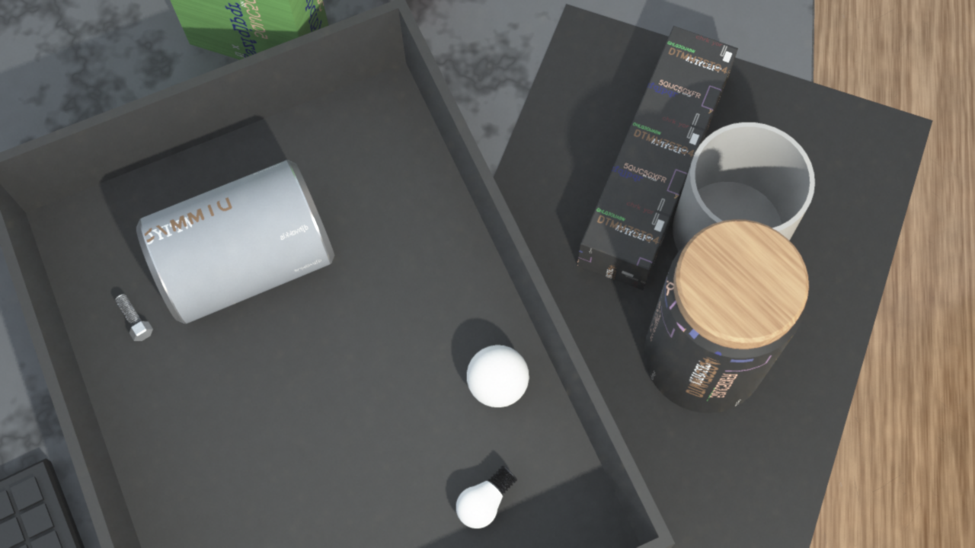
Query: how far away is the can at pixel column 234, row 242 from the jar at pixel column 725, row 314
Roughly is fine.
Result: About 308mm, straight-line.
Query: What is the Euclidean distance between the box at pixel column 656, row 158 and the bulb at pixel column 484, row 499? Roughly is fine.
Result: About 254mm, straight-line.
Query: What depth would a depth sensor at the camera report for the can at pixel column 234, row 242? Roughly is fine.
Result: 788mm.
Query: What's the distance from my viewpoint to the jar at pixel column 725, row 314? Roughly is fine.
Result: About 690mm from the camera.
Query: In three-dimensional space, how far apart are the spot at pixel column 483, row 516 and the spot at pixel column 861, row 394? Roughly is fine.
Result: roughly 848mm
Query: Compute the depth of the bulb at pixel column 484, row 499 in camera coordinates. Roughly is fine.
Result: It's 775mm away.
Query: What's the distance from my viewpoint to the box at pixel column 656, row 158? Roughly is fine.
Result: Somewhere near 842mm.
